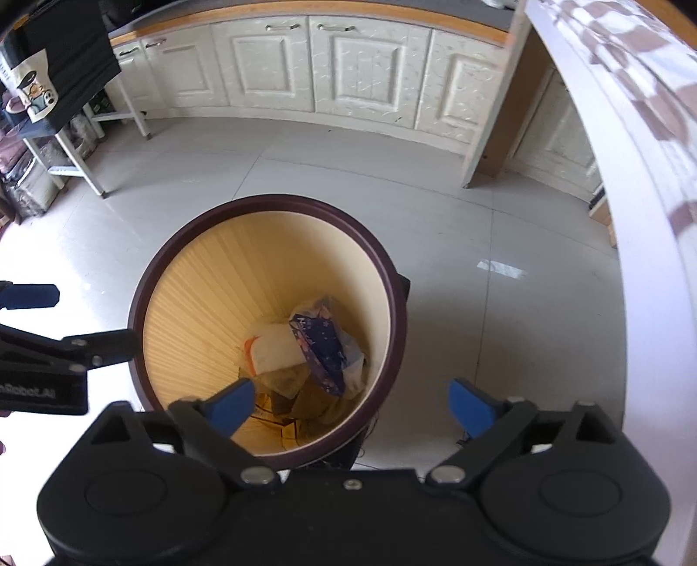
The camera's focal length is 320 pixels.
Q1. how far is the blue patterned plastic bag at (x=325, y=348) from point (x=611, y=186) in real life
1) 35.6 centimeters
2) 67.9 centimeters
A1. 1

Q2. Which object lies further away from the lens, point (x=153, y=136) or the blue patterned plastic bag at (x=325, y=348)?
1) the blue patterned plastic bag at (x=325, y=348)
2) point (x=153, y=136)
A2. 2

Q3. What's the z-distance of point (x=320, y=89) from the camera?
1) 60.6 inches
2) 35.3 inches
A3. 2

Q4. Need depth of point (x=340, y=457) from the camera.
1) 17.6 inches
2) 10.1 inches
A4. 1

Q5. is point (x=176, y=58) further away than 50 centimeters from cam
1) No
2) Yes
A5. 2

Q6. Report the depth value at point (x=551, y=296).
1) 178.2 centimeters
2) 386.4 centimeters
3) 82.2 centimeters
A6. 3

